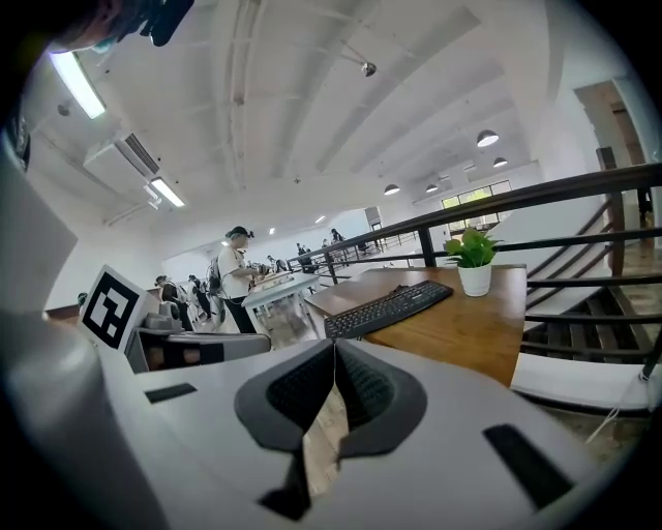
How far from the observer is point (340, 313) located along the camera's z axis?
0.554 metres

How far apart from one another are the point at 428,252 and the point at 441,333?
2.191 ft

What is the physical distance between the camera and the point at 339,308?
0.637 metres

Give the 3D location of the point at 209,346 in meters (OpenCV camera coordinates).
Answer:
(-0.107, 0.071, 0.106)

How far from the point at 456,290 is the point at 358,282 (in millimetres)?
574

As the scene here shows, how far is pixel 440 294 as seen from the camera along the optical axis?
0.442 metres

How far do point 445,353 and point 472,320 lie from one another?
129 mm

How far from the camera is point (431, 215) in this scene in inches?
28.85

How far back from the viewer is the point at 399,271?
0.902m

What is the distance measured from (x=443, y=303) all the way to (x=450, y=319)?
89 mm

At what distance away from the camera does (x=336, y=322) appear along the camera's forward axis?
0.496 metres

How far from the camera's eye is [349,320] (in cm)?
48.5

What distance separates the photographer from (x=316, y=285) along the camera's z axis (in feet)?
5.313

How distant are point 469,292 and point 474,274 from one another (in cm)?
6.5

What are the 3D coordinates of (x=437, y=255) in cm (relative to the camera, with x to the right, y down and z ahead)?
(59.6, -5.1, 79.3)

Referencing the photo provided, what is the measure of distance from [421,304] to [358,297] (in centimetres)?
31.2

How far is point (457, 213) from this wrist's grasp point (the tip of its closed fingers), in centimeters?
83.8

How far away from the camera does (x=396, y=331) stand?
375mm

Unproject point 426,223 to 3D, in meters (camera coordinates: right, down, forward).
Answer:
(0.518, -0.226, 0.770)
